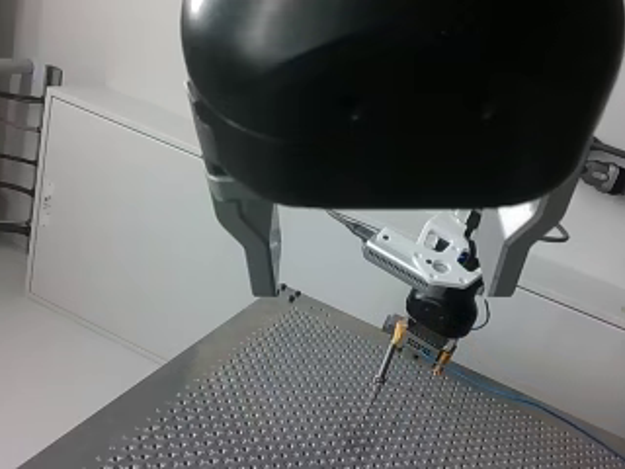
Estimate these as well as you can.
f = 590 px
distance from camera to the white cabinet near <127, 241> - 1763 millimetres
